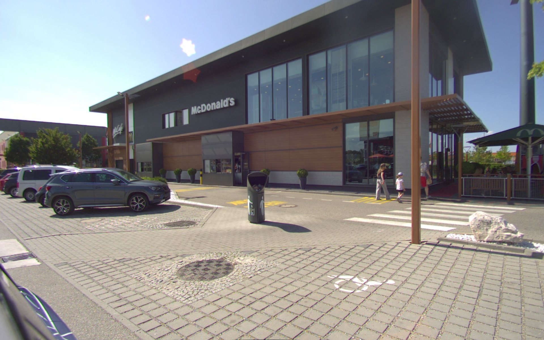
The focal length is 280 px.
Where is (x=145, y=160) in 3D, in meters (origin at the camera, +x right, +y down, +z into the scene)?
(-12.24, -0.85, 28.28)

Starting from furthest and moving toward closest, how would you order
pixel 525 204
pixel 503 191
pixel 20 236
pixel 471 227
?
1. pixel 503 191
2. pixel 525 204
3. pixel 20 236
4. pixel 471 227

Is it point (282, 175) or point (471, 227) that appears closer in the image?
point (471, 227)

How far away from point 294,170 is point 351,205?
23.6 ft

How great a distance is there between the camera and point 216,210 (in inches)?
380

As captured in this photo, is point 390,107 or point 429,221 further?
point 390,107

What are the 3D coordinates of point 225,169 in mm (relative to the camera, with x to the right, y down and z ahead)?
(-3403, 38, 22570)

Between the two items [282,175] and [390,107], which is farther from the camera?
[282,175]

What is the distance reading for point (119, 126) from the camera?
114 feet

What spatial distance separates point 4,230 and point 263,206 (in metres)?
7.33

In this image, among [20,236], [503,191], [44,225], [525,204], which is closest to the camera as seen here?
[20,236]

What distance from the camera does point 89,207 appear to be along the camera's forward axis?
10310mm

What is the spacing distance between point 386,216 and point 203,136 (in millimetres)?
16365

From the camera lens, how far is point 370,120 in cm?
1462

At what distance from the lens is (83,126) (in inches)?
2837

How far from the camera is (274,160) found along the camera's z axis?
18612 mm

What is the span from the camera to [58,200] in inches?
397

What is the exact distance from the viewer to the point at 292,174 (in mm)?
17680

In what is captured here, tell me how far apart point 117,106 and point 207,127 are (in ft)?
55.6

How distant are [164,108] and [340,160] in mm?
19526

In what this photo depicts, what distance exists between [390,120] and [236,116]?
10915mm

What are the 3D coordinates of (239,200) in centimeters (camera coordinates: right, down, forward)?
(-132, 144, 1326)

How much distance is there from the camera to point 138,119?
3162 cm
